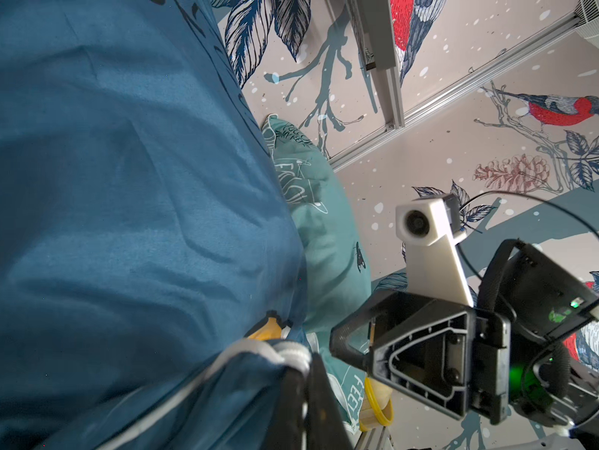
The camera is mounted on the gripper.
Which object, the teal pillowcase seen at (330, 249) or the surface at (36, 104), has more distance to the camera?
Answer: The teal pillowcase seen at (330, 249).
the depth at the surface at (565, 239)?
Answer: About 62 centimetres.
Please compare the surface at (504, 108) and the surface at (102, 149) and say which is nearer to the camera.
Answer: The surface at (102, 149).
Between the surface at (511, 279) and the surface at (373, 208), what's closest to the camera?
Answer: The surface at (511, 279).
